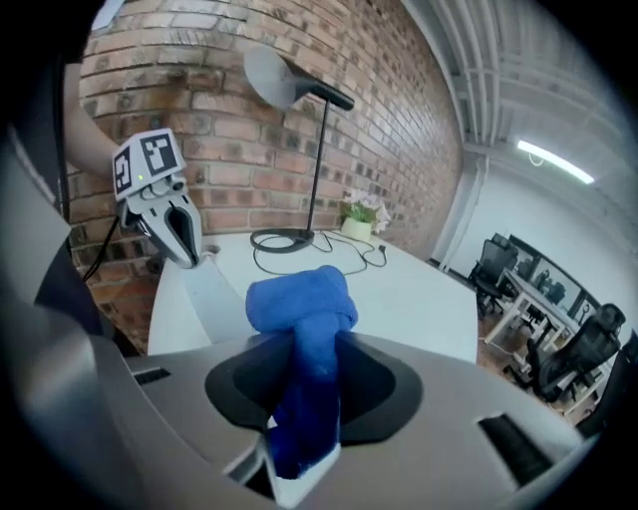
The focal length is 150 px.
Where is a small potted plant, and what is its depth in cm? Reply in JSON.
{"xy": [366, 215], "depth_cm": 58.1}
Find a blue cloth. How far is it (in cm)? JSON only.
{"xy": [309, 303], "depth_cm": 10.3}
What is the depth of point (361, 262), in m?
0.43
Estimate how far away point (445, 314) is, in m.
0.28
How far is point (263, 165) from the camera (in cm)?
38.1
